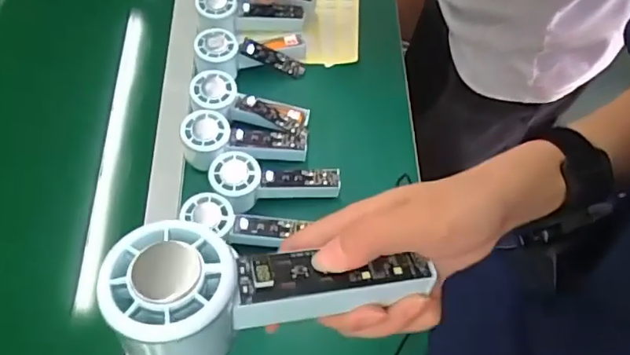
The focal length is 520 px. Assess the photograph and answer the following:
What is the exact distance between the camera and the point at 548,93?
71.5cm

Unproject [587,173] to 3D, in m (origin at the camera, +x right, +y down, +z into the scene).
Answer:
(0.155, -0.002, 0.297)

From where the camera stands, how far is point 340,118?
0.773 m

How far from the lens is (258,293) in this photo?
0.236 metres

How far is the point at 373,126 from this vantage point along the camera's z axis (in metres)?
0.783

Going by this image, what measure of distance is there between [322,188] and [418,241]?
14.82 inches

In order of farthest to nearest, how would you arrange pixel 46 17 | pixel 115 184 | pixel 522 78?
pixel 46 17
pixel 115 184
pixel 522 78

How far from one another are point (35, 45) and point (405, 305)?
105.0cm

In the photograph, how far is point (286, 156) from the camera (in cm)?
64.9

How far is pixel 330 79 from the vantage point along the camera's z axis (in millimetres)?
738

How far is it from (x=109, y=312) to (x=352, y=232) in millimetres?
111

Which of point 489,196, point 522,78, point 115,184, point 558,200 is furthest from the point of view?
point 115,184

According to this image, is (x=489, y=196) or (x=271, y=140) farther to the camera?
(x=271, y=140)

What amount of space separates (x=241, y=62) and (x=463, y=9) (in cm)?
31.6

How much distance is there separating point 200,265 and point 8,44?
1024mm

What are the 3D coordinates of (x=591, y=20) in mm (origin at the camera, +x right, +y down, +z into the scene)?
(332, -189, 627)

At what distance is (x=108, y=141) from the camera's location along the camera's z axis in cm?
75.9

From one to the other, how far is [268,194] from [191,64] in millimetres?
208

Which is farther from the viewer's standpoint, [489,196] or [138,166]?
[138,166]

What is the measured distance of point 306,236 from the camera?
273 millimetres

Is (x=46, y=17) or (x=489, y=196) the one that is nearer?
(x=489, y=196)

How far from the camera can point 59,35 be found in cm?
105.6

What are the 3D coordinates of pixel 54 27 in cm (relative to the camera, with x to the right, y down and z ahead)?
(-52.2, -30.0, 104.9)
